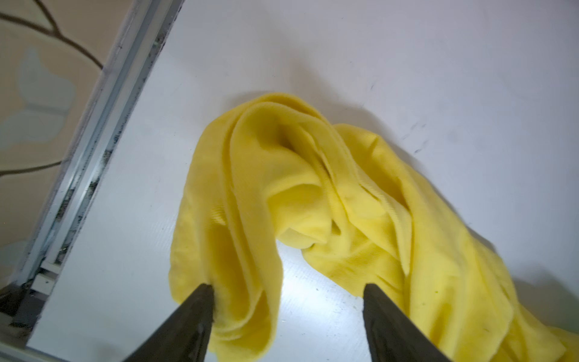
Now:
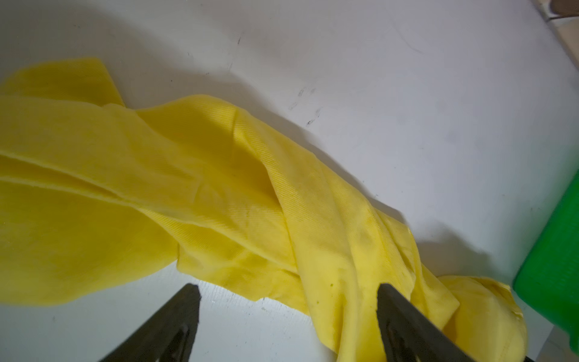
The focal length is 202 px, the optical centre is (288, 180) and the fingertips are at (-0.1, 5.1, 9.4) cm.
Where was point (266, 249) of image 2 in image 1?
[395, 246]
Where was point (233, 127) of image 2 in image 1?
[372, 148]
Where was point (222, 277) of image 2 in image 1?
[329, 269]
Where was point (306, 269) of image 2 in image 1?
[422, 269]
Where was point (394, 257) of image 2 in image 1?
[491, 282]
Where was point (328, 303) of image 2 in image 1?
[430, 309]
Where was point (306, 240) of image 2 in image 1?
[430, 243]
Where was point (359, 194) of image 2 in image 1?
[457, 219]
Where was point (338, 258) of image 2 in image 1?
[453, 265]
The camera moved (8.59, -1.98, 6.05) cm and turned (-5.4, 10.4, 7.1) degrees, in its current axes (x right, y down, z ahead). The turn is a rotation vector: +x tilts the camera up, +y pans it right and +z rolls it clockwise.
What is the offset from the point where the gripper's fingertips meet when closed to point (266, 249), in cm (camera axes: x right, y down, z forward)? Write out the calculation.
Match in image 1: (395, 246)
Lens distortion: small
Without the rotation = (395, 246) rotated by (5.4, -10.4, -7.1) degrees = (355, 211)
Shift in x = 355 − 266 = 89 px
Pixels from centre = 355 − 288 = 67 px
Depth = (focal length × move right − pixels from centre × move ahead) / shift = (202 × 8.59 − 67 × 6.05) / 89 = (1735.18 − 405.35) / 89 = 1329.83 / 89 = 14.9 cm
Right of the camera ≈ -1.7 cm
Down from the camera ≈ 4.7 cm
From the fingertips = (right, down, depth) − fingertips = (-1.7, 4.7, 14.9) − (-0.1, 5.1, 9.4) = (-1.6, -0.4, 5.5) cm
If I closed now, would that point be between the fingertips? no
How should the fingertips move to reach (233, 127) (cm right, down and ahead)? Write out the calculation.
Match in image 1: (372, 148)
Lens distortion: small
Without the rotation = (372, 148) rotated by (5.4, -10.4, -7.1) degrees = (327, 123)
Shift in x = 327 − 233 = 94 px
Pixels from centre = 327 − 288 = 39 px
Depth = (focal length × move right − pixels from centre × move ahead) / shift = (202 × 8.59 − 39 × 6.05) / 94 = (1735.18 − 235.95) / 94 = 1499.23 / 94 = 15.9 cm
Right of the camera ≈ -4.4 cm
Down from the camera ≈ -4.0 cm
From the fingertips = (right, down, depth) − fingertips = (-4.4, -4.0, 15.9) − (-0.1, 5.1, 9.4) = (-4.3, -9.1, 6.5) cm
If I closed now, would that point be between the fingertips? no
